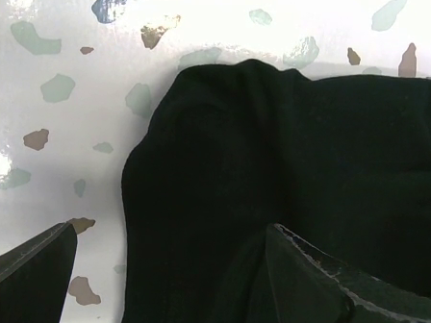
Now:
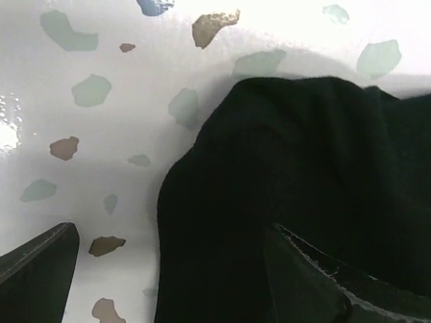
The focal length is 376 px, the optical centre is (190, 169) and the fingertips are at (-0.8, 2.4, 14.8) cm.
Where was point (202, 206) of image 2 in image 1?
[160, 185]
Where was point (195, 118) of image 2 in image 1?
[149, 108]
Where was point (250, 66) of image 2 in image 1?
[192, 61]
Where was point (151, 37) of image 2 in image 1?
[107, 40]
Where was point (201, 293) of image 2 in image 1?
[165, 265]
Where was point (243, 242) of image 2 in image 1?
[199, 217]
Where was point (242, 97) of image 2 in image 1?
[185, 84]
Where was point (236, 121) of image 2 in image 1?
[183, 108]
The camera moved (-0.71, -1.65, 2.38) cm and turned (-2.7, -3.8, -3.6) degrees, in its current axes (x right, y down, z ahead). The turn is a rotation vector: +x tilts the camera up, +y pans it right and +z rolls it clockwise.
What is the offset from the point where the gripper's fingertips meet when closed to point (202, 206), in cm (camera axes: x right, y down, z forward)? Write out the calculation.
Match in image 1: (160, 185)
Lens distortion: small
Corrected for the turn = (160, 185) rotated by (2.7, 3.8, 3.6) degrees = (185, 166)
Shift in y = 166 - 206 = -40 px
Pixels from centre = 166 - 169 = -3 px
Depth = (focal length * move down - pixels from centre * move ahead) / shift = (376 * (-1.65) - (-3) * 2.38) / (-40) = (-620.4 - (-7.14)) / (-40) = -613.26 / (-40) = 15.3 cm
Right of the camera = (x - centre x) * depth / focal length = (202 - 190) * 15.3 / 376 = 0.5 cm
Down from the camera = (y - centre y) * depth / focal length = (206 - 169) * 15.3 / 376 = 1.5 cm
From the fingertips = (right, down, depth) - fingertips = (0.5, 1.5, 15.3) - (-0.8, 2.4, 14.8) = (1.3, -0.9, 0.5) cm
Between the fingers? maybe
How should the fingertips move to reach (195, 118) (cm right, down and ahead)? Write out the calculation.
Match in image 1: (149, 108)
Lens distortion: small
Corrected for the turn = (149, 108) rotated by (2.7, 3.8, 3.6) degrees = (178, 88)
Shift in y = 88 - 118 = -30 px
Pixels from centre = 88 - 169 = -81 px
Depth = (focal length * move down - pixels from centre * move ahead) / shift = (376 * (-1.65) - (-81) * 2.38) / (-30) = (-620.4 - (-192.78)) / (-30) = -427.62 / (-30) = 14.3 cm
Right of the camera = (x - centre x) * depth / focal length = (195 - 190) * 14.3 / 376 = 0.2 cm
Down from the camera = (y - centre y) * depth / focal length = (118 - 169) * 14.3 / 376 = -1.9 cm
From the fingertips = (right, down, depth) - fingertips = (0.2, -1.9, 14.3) - (-0.8, 2.4, 14.8) = (1.0, -4.3, -0.5) cm
Between the fingers? no
